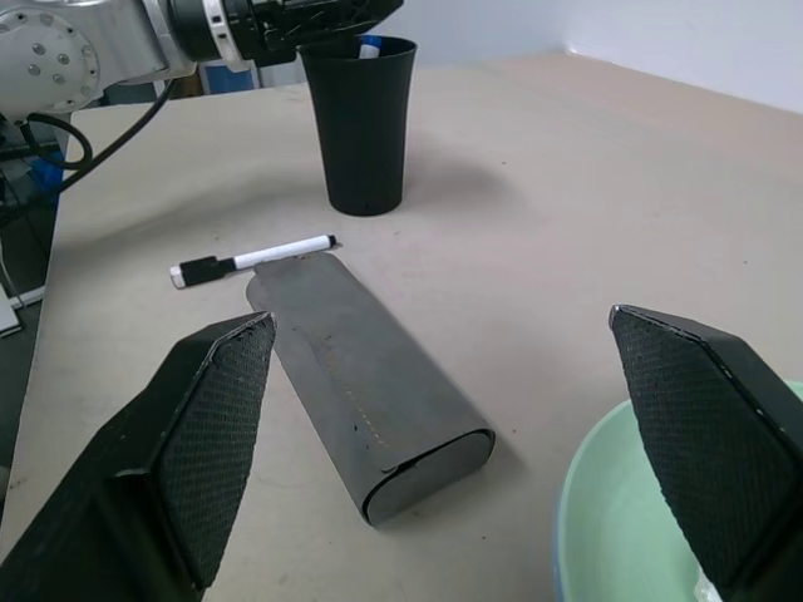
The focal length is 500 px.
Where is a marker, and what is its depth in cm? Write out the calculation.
Location: (202, 270)
Edge pixels: (171, 278), (335, 237)
Size in pixels = √((335 - 171)² + (278 - 237)²) = 169 px
Physical size ≈ 11.3 cm
Distance = focal length · physical size / size in pixels = 500 · 11.3 / 169 = 33.4 cm
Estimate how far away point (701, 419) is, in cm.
7.2
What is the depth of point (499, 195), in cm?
41.8
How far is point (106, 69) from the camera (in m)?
0.30
